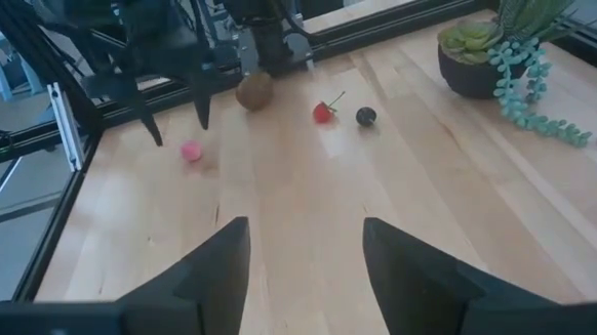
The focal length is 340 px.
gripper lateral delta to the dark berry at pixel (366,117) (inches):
right: 4.1
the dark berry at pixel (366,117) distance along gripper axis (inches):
12.5
